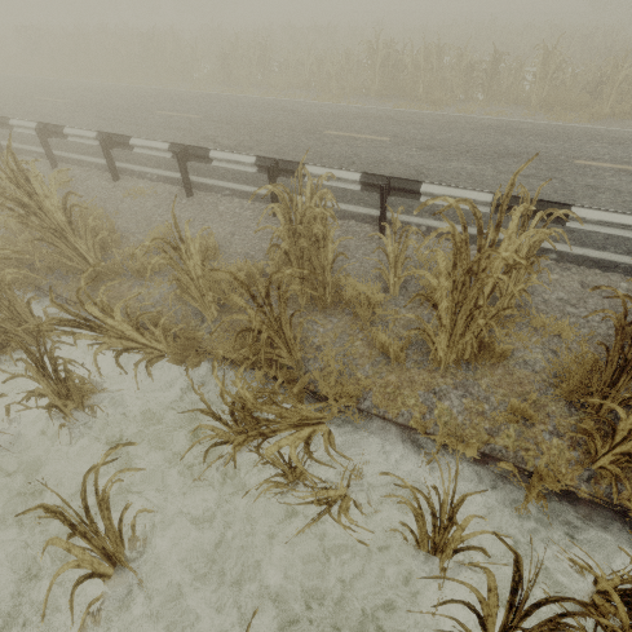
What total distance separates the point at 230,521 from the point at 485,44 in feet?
91.5

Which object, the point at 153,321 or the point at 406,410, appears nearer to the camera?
the point at 406,410

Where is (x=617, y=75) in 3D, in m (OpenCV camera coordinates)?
(9.11, -7.28, 11.45)

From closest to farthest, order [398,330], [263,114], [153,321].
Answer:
[398,330], [153,321], [263,114]

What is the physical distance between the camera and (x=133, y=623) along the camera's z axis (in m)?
3.53

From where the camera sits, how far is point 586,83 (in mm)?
13380

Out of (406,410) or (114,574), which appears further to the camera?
(406,410)

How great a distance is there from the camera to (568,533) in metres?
3.37

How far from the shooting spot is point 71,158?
999 cm

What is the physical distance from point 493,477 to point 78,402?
4.11 m

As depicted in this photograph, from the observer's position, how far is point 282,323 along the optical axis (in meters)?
4.04

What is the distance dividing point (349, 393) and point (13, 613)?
10.7 ft

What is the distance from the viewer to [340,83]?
54.1 feet

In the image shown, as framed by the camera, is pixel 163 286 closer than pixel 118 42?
Yes

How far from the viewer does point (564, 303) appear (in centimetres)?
498

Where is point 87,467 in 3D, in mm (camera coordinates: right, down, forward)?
(-2389, 1577, 4665)

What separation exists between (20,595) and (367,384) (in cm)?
344

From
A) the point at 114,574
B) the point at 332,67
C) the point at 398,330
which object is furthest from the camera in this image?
the point at 332,67

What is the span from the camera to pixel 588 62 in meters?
14.3

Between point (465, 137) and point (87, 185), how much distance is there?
28.2ft

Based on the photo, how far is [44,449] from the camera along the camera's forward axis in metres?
4.88

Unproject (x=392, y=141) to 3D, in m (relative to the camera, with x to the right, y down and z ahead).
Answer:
(1.84, -4.17, 9.52)

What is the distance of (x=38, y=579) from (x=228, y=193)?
20.6 ft
